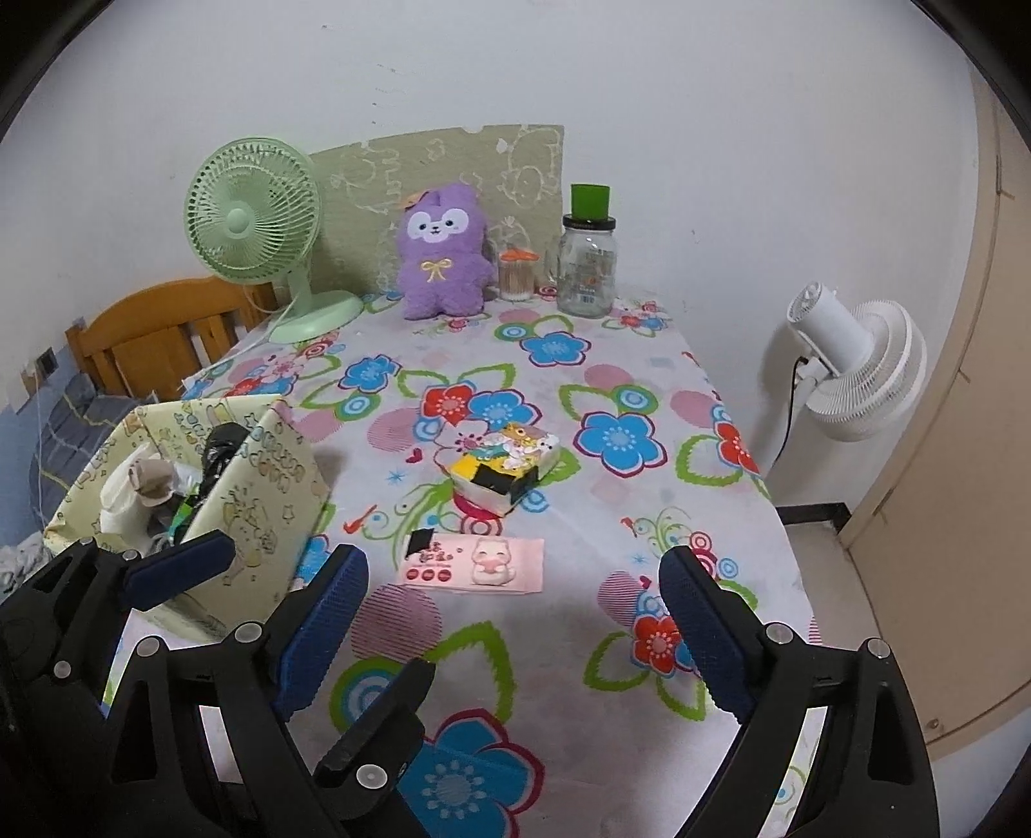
Question: The gripper is over the pink card at (456, 563) and must go to the white floor fan. Which way across the image should it move, right or left? Format: JSON
Answer: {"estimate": "right"}

Question: When swapping the pink card at (456, 563) and the white floor fan, which object travels toward the right of the frame: the white floor fan or the pink card at (456, 563)? Format: JSON
Answer: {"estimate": "the pink card"}

Question: In a depth visualization where nearer surfaces are drawn brighter, which would appear brighter, the pink card at (456, 563) or the white floor fan? Format: JSON
Answer: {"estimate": "the pink card"}

